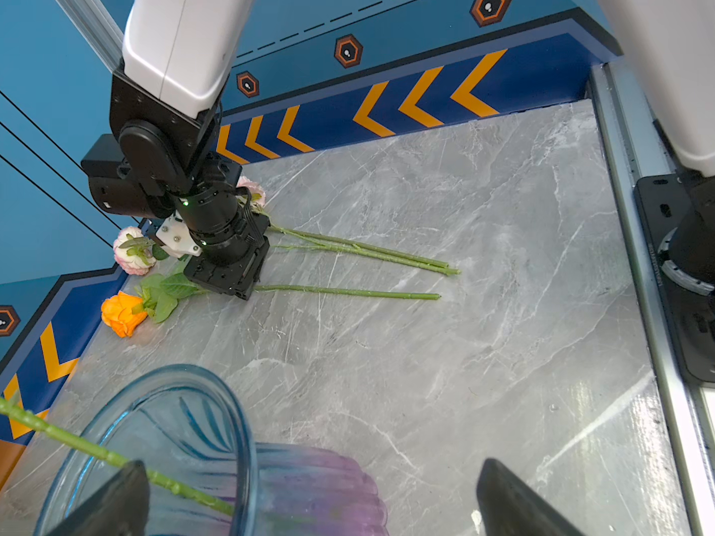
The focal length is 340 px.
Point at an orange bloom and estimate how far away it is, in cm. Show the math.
Location: (119, 315)
Opposite edges: (109, 298), (138, 324)
Apparent size = √((138 − 109)² + (324 − 298)²) = 39 px
True size ≈ 5.5 cm
Depth = focal length × true size ÷ apparent size = 340 × 5.5 ÷ 39 = 47.9 cm
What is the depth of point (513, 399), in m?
0.290
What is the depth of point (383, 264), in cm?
41.7
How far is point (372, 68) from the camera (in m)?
0.539
